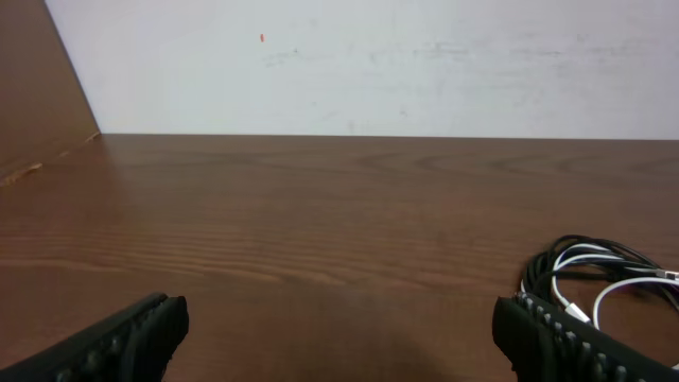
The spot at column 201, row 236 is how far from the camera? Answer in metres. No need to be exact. About 0.38 metres.
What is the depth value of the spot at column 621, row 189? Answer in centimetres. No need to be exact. Roughly 44 centimetres from the viewpoint.
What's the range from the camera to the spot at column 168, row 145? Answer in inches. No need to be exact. Close to 24 inches.
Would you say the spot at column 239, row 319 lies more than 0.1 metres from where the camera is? yes
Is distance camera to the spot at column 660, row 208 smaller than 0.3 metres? no
